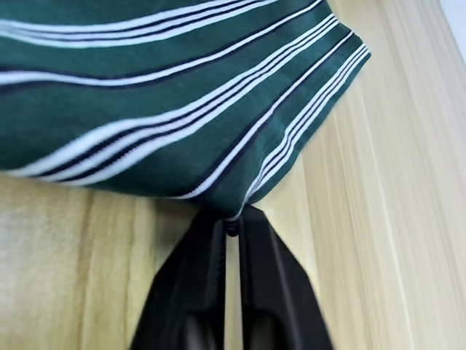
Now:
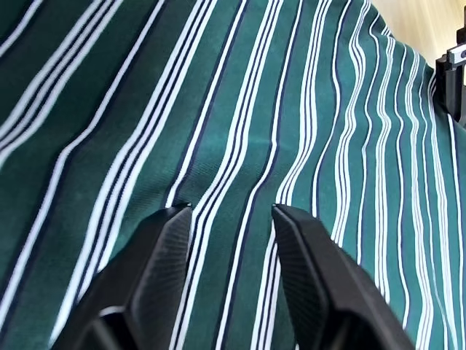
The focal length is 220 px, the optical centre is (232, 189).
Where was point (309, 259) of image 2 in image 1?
on the gripper
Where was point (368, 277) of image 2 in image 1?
on the gripper
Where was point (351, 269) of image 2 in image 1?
on the gripper
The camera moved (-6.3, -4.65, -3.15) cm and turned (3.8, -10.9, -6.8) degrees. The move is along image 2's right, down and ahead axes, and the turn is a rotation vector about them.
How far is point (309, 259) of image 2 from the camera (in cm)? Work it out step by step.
In image 1: it moves with the camera, so can't triangulate
Depth ≈ 6.2 cm
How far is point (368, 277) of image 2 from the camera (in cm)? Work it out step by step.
In image 1: it moves with the camera, so can't triangulate
Depth ≈ 5.9 cm
